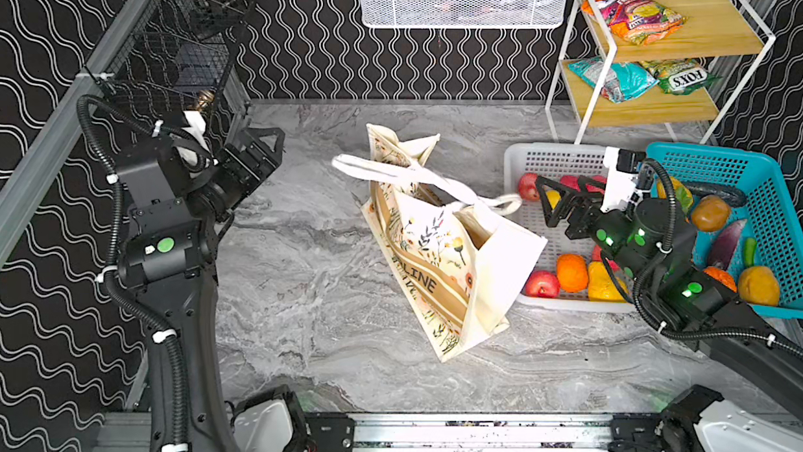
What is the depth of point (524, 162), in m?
1.02
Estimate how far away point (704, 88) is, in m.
1.03
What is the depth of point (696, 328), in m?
0.55
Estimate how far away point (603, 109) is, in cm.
99.6
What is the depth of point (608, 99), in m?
0.99
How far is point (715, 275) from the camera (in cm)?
87.9
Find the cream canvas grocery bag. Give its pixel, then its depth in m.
(458, 275), 0.746 m
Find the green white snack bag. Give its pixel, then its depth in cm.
(677, 77), 101.7 cm
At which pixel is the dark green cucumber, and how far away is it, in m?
(735, 199), 1.004 m
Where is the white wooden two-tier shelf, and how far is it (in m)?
(627, 71), 1.017 m
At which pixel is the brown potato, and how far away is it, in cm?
(709, 213), 96.6 cm
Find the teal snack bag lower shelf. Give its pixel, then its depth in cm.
(621, 82), 101.8 cm
